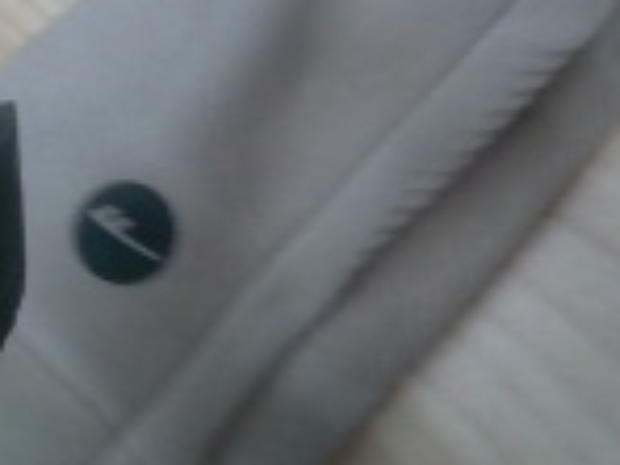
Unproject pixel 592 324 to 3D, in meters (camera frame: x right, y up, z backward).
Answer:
(0.046, -0.015, -0.155)

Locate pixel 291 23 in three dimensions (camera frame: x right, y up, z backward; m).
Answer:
(-0.003, 0.034, -0.145)

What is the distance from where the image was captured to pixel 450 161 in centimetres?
14.9

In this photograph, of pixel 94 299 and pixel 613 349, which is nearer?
pixel 94 299

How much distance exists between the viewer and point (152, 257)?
5.31 inches

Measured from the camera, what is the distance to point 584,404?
5.92 inches

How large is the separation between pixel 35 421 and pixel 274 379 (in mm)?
37

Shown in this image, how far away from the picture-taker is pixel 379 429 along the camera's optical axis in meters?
0.151

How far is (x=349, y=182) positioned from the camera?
14.7 centimetres

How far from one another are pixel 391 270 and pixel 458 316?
0.013 m

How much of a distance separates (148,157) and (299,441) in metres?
0.051

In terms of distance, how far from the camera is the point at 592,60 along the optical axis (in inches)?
6.65

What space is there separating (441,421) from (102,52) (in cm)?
8.2

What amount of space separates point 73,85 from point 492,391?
8.4 cm

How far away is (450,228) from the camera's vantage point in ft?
0.526

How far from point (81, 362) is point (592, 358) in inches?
3.19

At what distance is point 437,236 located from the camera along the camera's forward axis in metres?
0.160

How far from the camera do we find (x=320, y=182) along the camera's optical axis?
14.7cm

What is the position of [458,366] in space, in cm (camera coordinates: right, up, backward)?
(2.4, -2.1, -15.4)
